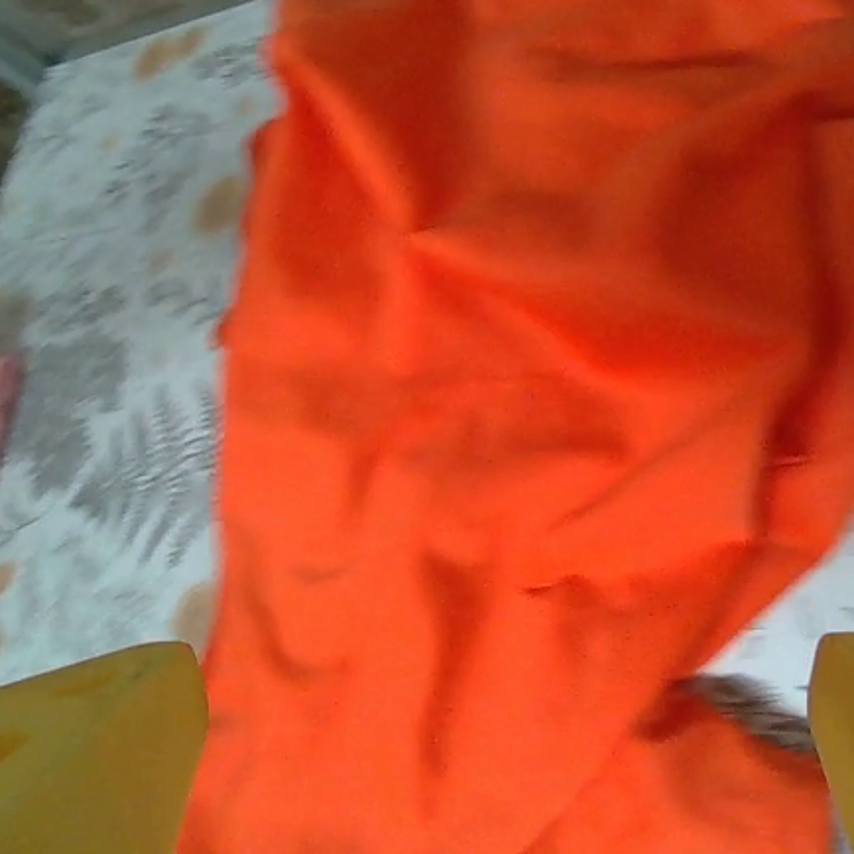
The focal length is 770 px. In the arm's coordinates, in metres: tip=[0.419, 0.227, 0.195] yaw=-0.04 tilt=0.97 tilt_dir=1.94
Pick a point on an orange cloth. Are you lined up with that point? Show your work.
Orange cloth: at (630, 213)
Where the gripper would land if lowered vertically: (785, 698)
Gap right in the image ≈ -0.008 m
Gap up in the image ≈ 0.131 m
Image right, in the arm's axes = (cos(yaw), sin(yaw)) = (cos(-0.04), sin(-0.04)) = (0.999, -0.040)
Image up, in the arm's axes = (-sin(yaw), cos(yaw)) = (0.040, 0.999)
Move = gap right × image right + gap up × image up = -0.008 × (0.999, -0.040) + 0.131 × (0.040, 0.999) = (-0.003, 0.131) m
New position = tip + move = (0.419, 0.227) + (-0.003, 0.131) = (0.416, 0.358) m
Distance to move = √((-0.003)² + 0.131²) = 0.131 m
Lined up (within 0.02 m)? 0.131 ≥ 0.02, so no
